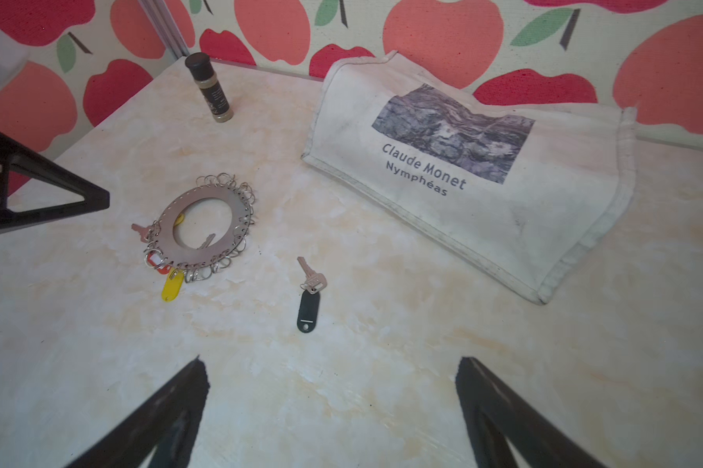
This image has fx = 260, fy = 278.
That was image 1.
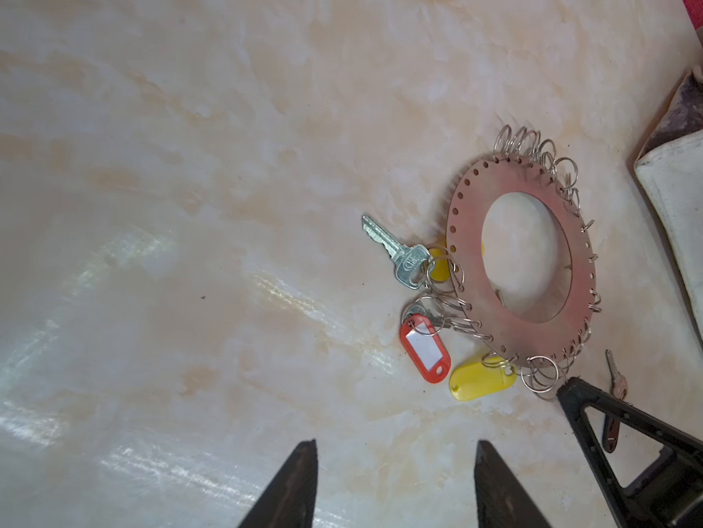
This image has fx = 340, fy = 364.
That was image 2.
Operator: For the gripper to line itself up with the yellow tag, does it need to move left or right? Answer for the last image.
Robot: right
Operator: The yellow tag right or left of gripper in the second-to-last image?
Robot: left
